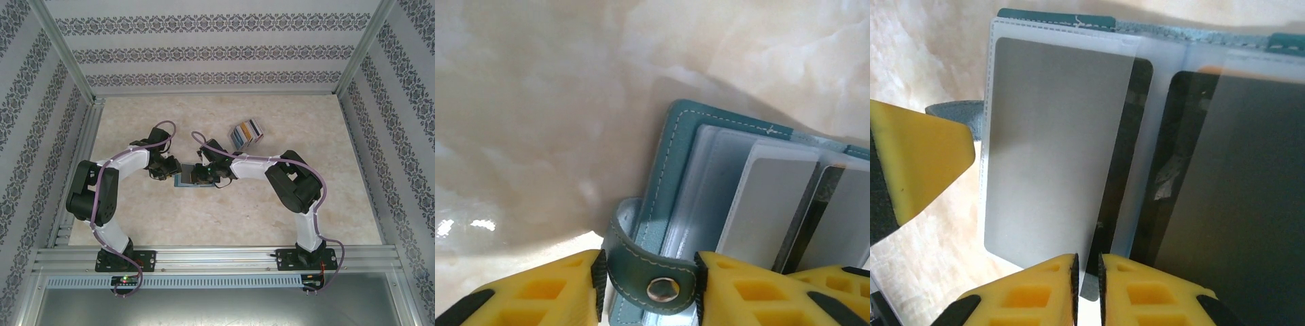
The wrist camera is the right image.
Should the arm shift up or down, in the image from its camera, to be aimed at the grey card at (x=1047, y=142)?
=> Direction: up.
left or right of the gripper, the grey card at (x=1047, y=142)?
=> Hmm, left.
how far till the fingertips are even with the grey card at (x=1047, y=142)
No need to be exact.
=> 2cm or so.
